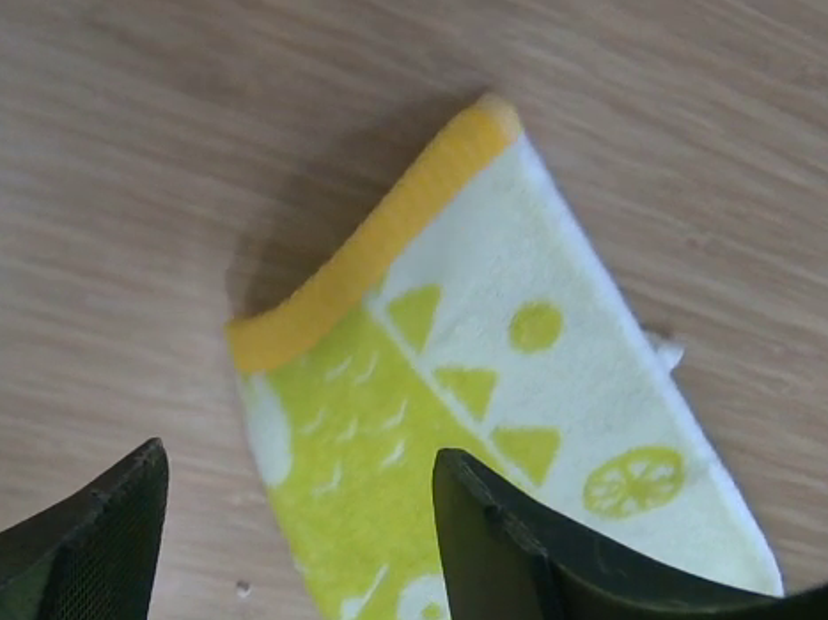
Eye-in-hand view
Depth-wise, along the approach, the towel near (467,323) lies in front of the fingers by 5.6 centimeters.
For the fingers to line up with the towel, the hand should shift 4.5 centimeters right.
